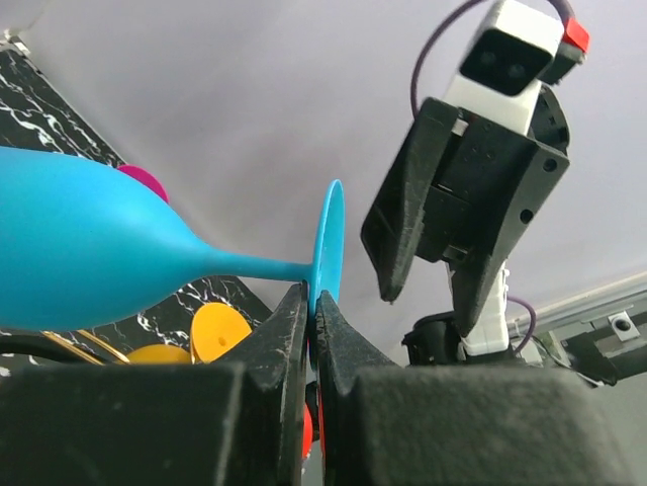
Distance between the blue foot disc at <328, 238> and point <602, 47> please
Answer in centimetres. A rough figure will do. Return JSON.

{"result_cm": 65}

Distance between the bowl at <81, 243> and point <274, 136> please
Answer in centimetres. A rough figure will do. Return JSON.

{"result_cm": 62}

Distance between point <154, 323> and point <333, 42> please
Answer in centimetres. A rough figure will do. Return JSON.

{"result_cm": 54}

